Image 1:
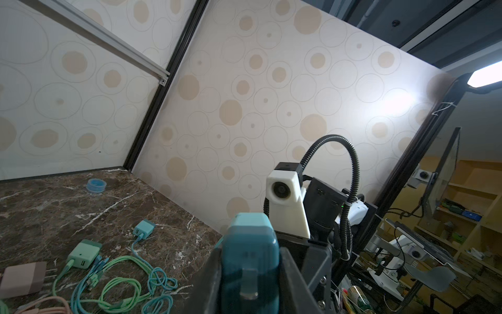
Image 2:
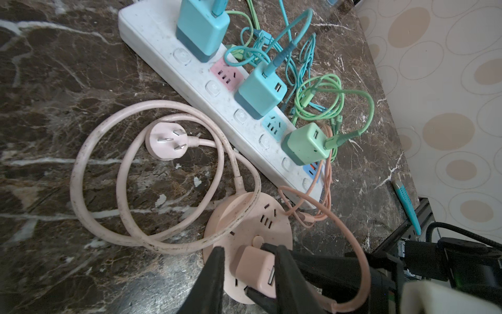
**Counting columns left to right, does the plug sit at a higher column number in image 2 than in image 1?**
yes

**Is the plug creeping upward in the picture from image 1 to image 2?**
yes

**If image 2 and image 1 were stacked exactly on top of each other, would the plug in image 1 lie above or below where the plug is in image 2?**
below

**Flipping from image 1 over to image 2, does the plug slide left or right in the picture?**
right

